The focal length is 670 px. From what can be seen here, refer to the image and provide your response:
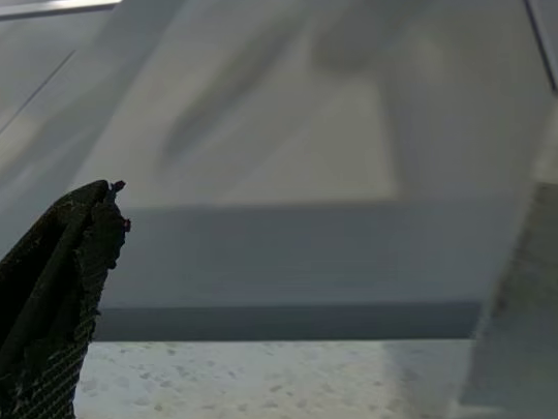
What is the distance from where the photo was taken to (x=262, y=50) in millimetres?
418

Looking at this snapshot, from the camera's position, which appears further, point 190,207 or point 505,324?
point 190,207

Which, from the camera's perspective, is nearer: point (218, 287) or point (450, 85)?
point (218, 287)

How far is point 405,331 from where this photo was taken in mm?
224

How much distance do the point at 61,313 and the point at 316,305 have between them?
15.1 centimetres

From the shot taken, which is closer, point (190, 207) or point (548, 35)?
point (190, 207)

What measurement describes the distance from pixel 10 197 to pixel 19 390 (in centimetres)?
27.0

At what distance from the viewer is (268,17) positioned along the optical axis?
0.46m

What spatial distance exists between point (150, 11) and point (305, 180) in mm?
271

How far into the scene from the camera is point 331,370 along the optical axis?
18.5 centimetres

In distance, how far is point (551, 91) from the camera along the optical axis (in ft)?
1.06

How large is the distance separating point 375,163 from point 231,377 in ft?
0.47

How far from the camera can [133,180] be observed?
323mm

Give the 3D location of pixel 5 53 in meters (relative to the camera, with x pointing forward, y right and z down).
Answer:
(0.489, -0.194, -0.111)

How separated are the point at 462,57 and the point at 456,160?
0.330 feet

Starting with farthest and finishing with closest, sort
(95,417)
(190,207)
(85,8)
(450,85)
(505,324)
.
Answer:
(85,8) > (450,85) > (190,207) > (95,417) > (505,324)

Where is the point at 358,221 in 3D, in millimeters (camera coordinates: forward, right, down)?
(271, 33, 5)

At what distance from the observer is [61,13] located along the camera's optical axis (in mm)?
542

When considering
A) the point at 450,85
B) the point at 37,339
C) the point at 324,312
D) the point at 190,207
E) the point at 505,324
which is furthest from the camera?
the point at 450,85

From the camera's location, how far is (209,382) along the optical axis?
19.0cm

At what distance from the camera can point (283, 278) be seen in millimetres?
251

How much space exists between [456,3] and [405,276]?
253mm

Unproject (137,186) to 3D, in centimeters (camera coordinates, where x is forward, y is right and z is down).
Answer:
(31.9, -6.6, -1.1)
